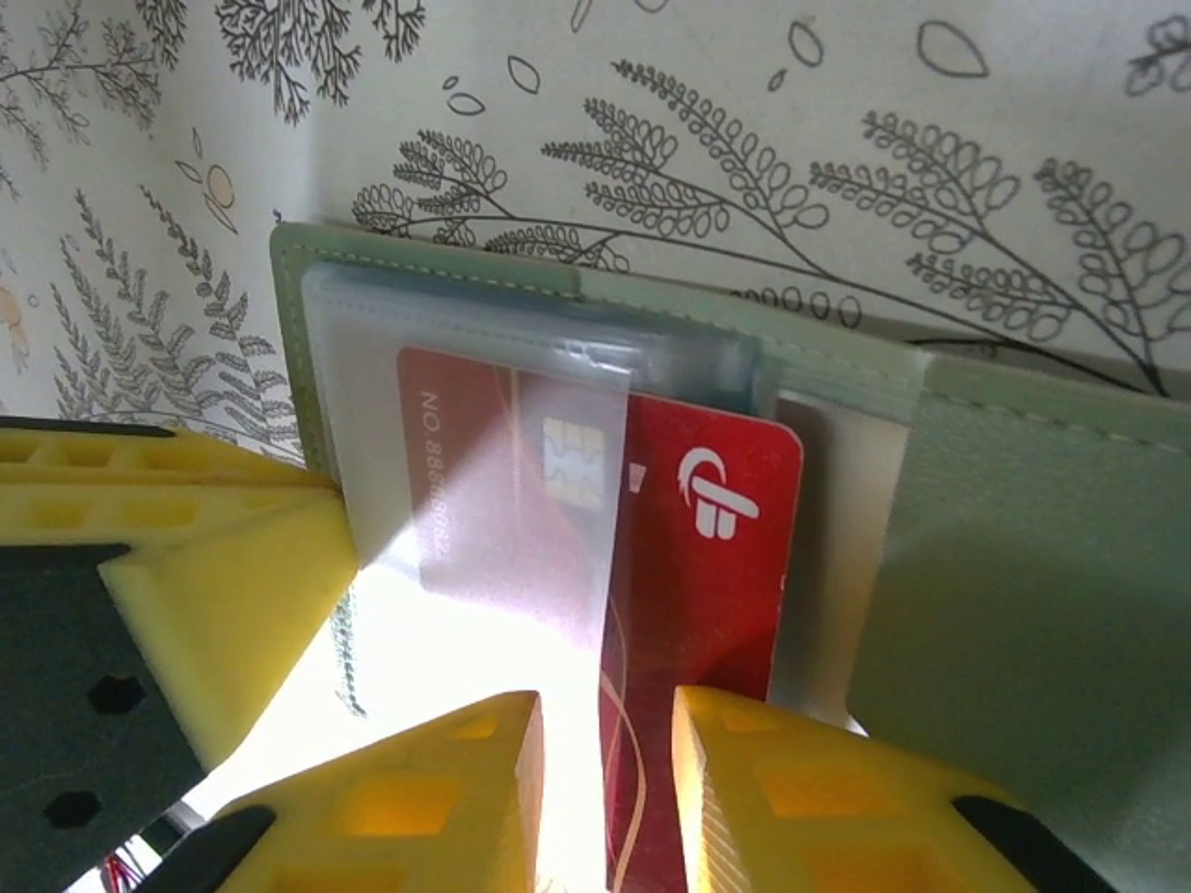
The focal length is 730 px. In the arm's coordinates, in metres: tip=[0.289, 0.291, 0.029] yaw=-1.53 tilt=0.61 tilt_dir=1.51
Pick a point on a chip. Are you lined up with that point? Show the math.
Chip: at (574, 464)
Spot straight below the gripper: (632, 698)
Offset right in the picture ≈ -0.007 m
Offset up in the picture ≈ 0.033 m
Picture right, in the arm's axes = (cos(yaw), sin(yaw)) = (cos(-1.53), sin(-1.53)) = (0.041, -0.999)
Picture up, in the arm's axes = (-sin(yaw), cos(yaw)) = (0.999, 0.041)
Move = offset right × picture right + offset up × picture up = -0.007 × (0.041, -0.999) + 0.033 × (0.999, 0.041) = (0.033, 0.008) m
Target = tip + move = (0.289, 0.291) + (0.033, 0.008) = (0.322, 0.299) m
Distance to move = √(0.033² + 0.008²) = 0.034 m
Lined up (within 0.02 m)? 0.034 ≥ 0.02, so no
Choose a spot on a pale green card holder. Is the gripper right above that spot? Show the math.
Pale green card holder: at (1043, 614)
Spot straight below the gripper: (632, 698)
Offset right in the picture ≈ 0.043 m
Offset up in the picture ≈ 0.026 m
Picture right, in the arm's axes = (cos(yaw), sin(yaw)) = (cos(-1.53), sin(-1.53)) = (0.041, -0.999)
Picture up, in the arm's axes = (-sin(yaw), cos(yaw)) = (0.999, 0.041)
Move = offset right × picture right + offset up × picture up = 0.043 × (0.041, -0.999) + 0.026 × (0.999, 0.041) = (0.028, -0.042) m
Target = tip + move = (0.289, 0.291) + (0.028, -0.042) = (0.317, 0.249) m
Distance to move = √(0.028² + (-0.042)²) = 0.050 m
Lined up (within 0.02 m)? 0.050 ≥ 0.02, so no
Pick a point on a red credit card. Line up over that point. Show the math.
Red credit card: at (711, 531)
Spot straight below the gripper: (632, 698)
Offset right in the picture ≈ 0.010 m
Offset up in the picture ≈ 0.029 m
Picture right, in the arm's axes = (cos(yaw), sin(yaw)) = (cos(-1.53), sin(-1.53)) = (0.041, -0.999)
Picture up, in the arm's axes = (-sin(yaw), cos(yaw)) = (0.999, 0.041)
Move = offset right × picture right + offset up × picture up = 0.010 × (0.041, -0.999) + 0.029 × (0.999, 0.041) = (0.029, -0.009) m
Target = tip + move = (0.289, 0.291) + (0.029, -0.009) = (0.318, 0.282) m
Distance to move = √(0.029² + (-0.009)²) = 0.030 m
Already lined up (within 0.02 m)? 0.030 ≥ 0.02, so no
